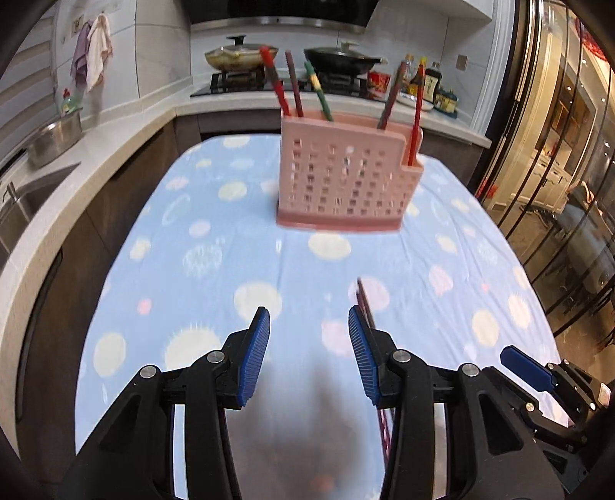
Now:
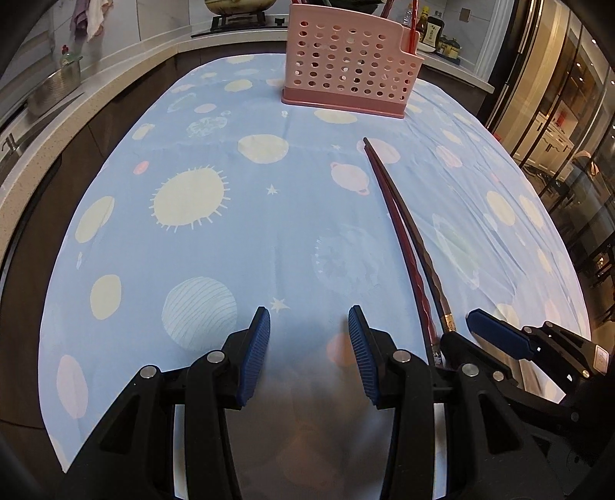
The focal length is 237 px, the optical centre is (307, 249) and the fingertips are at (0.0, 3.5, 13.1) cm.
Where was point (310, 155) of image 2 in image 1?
[302, 313]
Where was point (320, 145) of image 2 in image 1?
[312, 296]
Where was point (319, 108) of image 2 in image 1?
[314, 234]
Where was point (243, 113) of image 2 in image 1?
[237, 242]
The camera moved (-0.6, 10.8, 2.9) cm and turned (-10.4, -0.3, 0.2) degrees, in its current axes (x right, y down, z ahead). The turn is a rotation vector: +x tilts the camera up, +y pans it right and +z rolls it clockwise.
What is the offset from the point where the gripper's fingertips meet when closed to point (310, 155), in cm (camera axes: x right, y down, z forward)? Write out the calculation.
Match in image 1: (302, 313)
Lens distortion: small
Corrected for the turn = (302, 313) rotated by (10.4, 0.3, -0.2) degrees = (304, 269)
Parallax in y = 269 - 155 = 114 px
Pixels from centre = 269 - 249 = 20 px
Depth = (focal length · move down - pixels from centre · move ahead) / parallax = (237 · 10.8 - 20 · 2.9) / 114 = (2559.6 - 58) / 114 = 2501.6 / 114 = 21.9 cm
Right of the camera ≈ 0.3 cm
Down from the camera ≈ -9.2 cm
From the fingertips = (right, down, depth) - fingertips = (0.3, -9.2, 21.9) - (0.0, 3.5, 13.1) = (0.3, -12.7, 8.8) cm
Between the fingers? no
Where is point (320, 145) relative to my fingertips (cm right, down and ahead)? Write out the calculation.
Match in image 1: (312, 296)
Lens distortion: too large to triangulate
Estimated depth ≈ 22.2 cm
Right of the camera ≈ 1.2 cm
Down from the camera ≈ -10.5 cm
From the fingertips = (right, down, depth) - fingertips = (1.2, -10.5, 22.2) - (0.0, 3.5, 13.1) = (1.2, -14.0, 9.1) cm
Between the fingers? no
